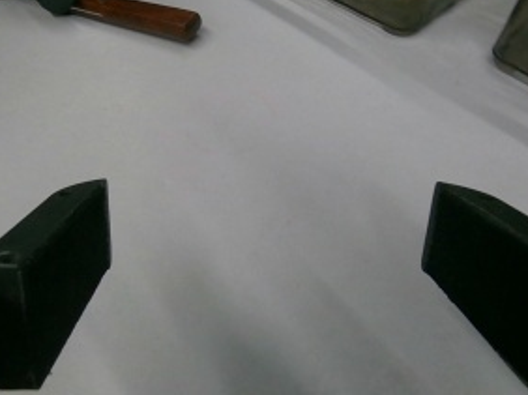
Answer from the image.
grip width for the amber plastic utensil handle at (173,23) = 0.017 m.
